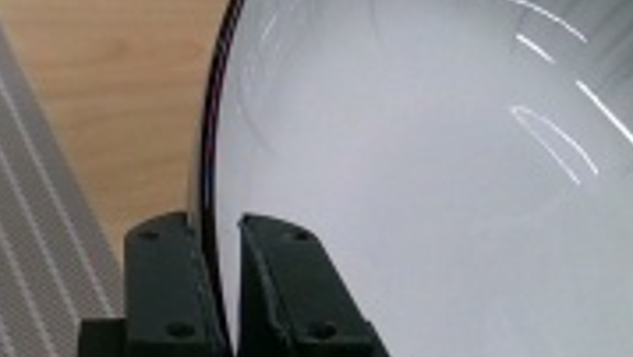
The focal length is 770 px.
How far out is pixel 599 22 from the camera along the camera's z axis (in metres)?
0.206

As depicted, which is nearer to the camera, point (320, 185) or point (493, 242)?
point (320, 185)

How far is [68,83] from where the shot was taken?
307 mm

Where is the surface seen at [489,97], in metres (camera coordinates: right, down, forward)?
(0.038, -0.018, 0.190)

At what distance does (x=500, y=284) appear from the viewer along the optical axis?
0.179 m

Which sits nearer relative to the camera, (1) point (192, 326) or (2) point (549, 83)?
(1) point (192, 326)

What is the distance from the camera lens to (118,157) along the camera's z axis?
0.295 meters

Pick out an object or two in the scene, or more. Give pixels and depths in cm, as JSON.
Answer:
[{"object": "plate", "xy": [528, 238], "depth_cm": 18.8}]

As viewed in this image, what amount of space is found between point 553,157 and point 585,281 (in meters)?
0.030

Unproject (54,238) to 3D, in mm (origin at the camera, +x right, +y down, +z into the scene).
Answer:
(-89, 20, 252)

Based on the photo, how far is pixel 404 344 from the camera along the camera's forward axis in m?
0.156

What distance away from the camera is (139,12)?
1.197ft

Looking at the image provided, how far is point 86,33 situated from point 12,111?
0.223ft

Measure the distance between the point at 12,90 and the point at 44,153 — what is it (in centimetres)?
3.2

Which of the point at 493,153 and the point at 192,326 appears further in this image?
the point at 493,153

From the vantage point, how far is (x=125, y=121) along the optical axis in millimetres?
310

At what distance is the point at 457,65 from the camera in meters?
0.186

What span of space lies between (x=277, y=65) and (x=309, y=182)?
0.074 feet
